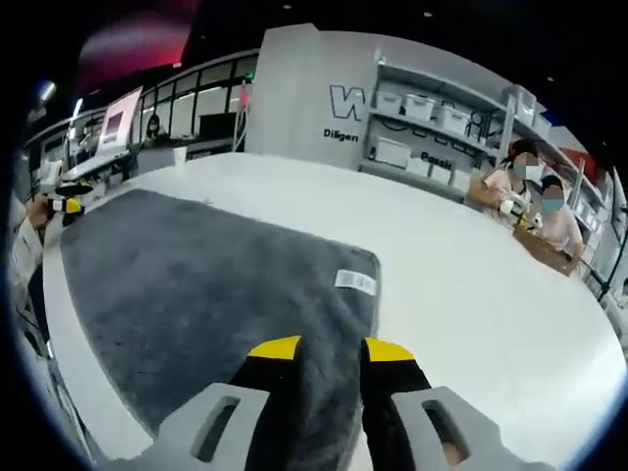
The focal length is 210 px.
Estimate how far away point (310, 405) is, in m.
0.122
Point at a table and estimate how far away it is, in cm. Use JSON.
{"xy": [481, 265], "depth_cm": 37.0}
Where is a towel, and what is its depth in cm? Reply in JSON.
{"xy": [196, 285], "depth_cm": 20.7}
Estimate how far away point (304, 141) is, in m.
2.582
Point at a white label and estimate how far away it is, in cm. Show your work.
Pixel: (355, 282)
Edges: (335, 277), (376, 287)
Size in pixels = √((376 - 335)² + (287 - 277)²) = 42 px
Actual size ≈ 5.5 cm
Distance from the camera = focal length × actual size / size in pixels = 210 × 5.5 / 42 = 27.5 cm
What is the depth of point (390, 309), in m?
0.231
